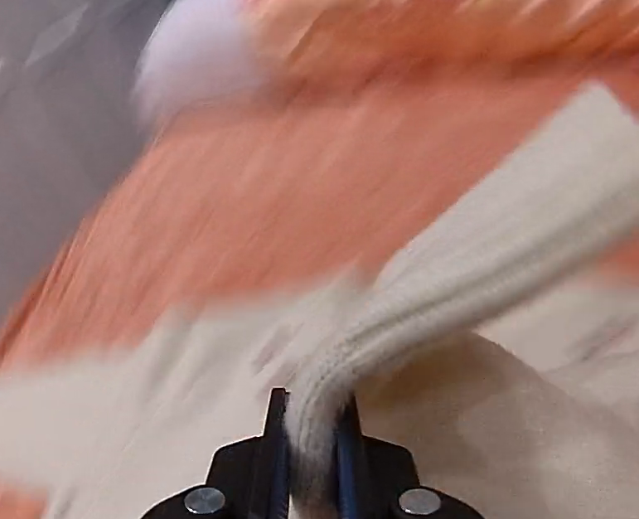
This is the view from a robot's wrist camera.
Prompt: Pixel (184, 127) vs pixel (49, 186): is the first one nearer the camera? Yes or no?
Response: Yes.

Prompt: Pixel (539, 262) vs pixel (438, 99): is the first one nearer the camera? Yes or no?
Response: Yes.

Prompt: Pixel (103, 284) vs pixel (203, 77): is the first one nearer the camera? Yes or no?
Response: Yes.

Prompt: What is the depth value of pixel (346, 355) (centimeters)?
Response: 10.3

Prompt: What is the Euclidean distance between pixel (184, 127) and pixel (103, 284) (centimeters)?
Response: 43.7

